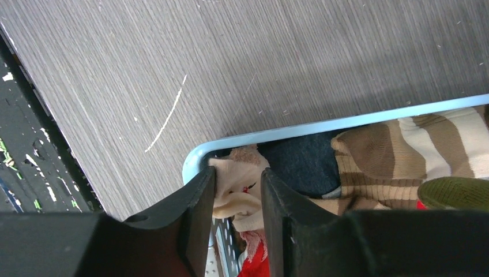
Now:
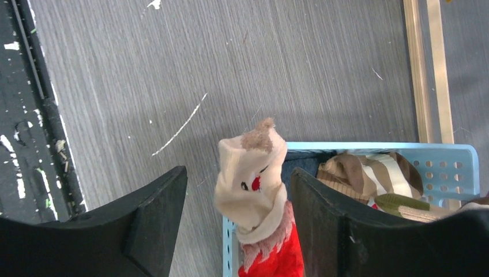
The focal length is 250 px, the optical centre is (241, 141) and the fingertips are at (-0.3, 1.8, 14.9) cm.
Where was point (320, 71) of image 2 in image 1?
[341, 1]
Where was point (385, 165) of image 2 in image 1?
[456, 124]
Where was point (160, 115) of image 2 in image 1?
[143, 111]
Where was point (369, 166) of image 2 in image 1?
[425, 129]
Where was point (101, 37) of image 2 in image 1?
[70, 45]
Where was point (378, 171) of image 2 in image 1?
[440, 136]
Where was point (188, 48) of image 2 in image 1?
[155, 28]
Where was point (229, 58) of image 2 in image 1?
[205, 24]
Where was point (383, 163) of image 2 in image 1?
[452, 120]
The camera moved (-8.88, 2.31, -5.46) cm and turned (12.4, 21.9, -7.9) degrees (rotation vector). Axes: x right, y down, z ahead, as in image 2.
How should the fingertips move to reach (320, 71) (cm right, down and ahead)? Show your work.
In image 1: (341, 1)
Lens distortion: small
Without the rotation = (341, 1) rotated by (-12.4, -21.9, 7.9) degrees = (249, 80)
Parallax in x = 249 − 320 = -71 px
Pixels from centre = 249 − 241 = 8 px
Depth = (focal length × move right − pixels from centre × move ahead) / parallax = (250 × (-8.88) − 8 × (-5.46)) / (-71) = (-2220 − (-43.68)) / (-71) = -2176.32 / (-71) = 30.7 cm
Right of the camera = (x − centre x) × depth / focal length = (320 − 241) × 30.7 / 250 = 9.7 cm
Down from the camera = (y − centre y) × depth / focal length = (71 − 141) × 30.7 / 250 = -8.6 cm
Offset = (right, down, depth) − fingertips = (9.7, -8.6, 30.7) − (-0.3, 1.8, 14.9) = (10.0, -10.4, 15.8) cm
Between the fingers? no
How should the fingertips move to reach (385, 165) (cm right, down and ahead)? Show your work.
In image 1: (456, 124)
Lens distortion: small
Without the rotation = (456, 124) rotated by (-12.4, -21.9, 7.9) degrees = (325, 195)
Parallax in x = 325 − 385 = -60 px
Pixels from centre = 325 − 241 = 84 px
Depth = (focal length × move right − pixels from centre × move ahead) / parallax = (250 × (-8.88) − 84 × (-5.46)) / (-60) = (-2220 − (-458.64)) / (-60) = -1761.36 / (-60) = 29.4 cm
Right of the camera = (x − centre x) × depth / focal length = (385 − 241) × 29.4 / 250 = 16.9 cm
Down from the camera = (y − centre y) × depth / focal length = (165 − 141) × 29.4 / 250 = 2.8 cm
Offset = (right, down, depth) − fingertips = (16.9, 2.8, 29.4) − (-0.3, 1.8, 14.9) = (17.2, 1.0, 14.5) cm
Between the fingers? no
